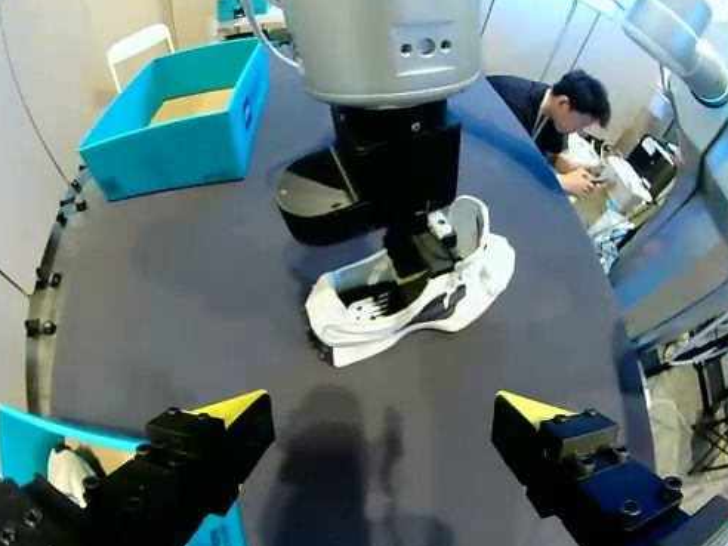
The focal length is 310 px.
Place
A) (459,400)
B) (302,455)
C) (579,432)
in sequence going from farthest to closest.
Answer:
(459,400) → (302,455) → (579,432)

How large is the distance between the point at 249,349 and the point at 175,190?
332 mm

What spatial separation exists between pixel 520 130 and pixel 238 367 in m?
0.79

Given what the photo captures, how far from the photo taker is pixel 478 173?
54.9cm

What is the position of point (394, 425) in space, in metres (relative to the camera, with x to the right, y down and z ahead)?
(0.033, 0.173, 0.325)

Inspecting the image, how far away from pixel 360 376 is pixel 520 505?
10.64 inches

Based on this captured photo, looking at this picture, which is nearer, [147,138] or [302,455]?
[302,455]

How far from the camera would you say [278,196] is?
190 millimetres

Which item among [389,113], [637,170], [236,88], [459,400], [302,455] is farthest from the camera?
[637,170]

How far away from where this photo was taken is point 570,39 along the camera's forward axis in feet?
4.71

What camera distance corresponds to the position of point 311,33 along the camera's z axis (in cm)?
10.2

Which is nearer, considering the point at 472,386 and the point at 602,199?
the point at 472,386

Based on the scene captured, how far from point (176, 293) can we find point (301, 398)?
22.4cm

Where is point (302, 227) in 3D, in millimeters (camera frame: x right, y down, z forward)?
(-37, -27, 184)

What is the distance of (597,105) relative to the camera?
75.6cm

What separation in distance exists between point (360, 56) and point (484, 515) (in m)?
0.44

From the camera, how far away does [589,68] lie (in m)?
1.60

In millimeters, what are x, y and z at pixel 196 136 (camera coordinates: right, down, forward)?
(-254, -203, 388)

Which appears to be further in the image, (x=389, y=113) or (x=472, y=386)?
(x=472, y=386)

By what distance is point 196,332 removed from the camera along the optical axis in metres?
0.36

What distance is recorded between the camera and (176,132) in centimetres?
37.0

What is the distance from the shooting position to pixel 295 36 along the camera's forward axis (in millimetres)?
112

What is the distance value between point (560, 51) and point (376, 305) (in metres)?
2.53
